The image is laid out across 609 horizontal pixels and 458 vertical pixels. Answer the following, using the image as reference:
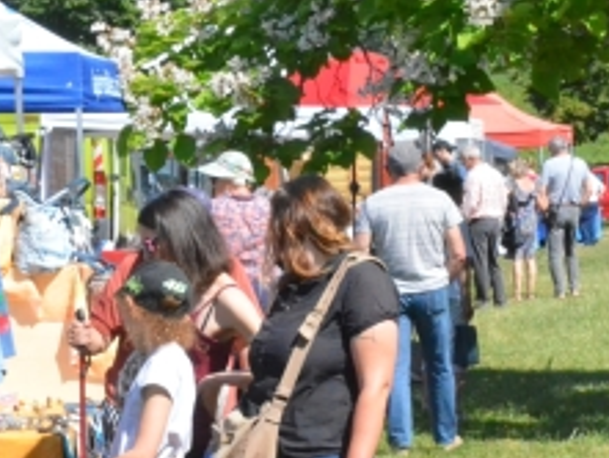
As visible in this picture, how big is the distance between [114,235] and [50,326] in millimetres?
13719

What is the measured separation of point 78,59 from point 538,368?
16.4 feet

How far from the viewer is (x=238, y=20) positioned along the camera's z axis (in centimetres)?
1397

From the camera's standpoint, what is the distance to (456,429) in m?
13.5

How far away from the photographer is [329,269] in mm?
6264

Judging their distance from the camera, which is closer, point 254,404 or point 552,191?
point 254,404

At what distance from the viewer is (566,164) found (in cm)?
2644

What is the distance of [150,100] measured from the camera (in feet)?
46.0

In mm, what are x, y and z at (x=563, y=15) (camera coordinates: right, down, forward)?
(1377, -1135, 11802)

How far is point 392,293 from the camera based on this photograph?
6266mm

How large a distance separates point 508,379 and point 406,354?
500 centimetres

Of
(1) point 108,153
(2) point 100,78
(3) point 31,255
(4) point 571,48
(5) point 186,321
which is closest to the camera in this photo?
(5) point 186,321

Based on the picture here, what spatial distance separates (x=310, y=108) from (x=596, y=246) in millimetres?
23784

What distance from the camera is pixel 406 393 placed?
1312 centimetres

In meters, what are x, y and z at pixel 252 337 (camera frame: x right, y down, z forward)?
(-0.16, 0.32, 6.51)

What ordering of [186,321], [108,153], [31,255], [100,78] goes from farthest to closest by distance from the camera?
1. [108,153]
2. [100,78]
3. [31,255]
4. [186,321]

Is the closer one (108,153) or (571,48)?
(571,48)

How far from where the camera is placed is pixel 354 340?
6.18 metres

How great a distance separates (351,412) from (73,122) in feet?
48.6

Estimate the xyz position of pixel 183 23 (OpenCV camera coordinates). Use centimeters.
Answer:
(-80, -135, 1446)

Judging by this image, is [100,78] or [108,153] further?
[108,153]

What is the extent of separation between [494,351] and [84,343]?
13353mm

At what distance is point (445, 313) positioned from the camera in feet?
41.7
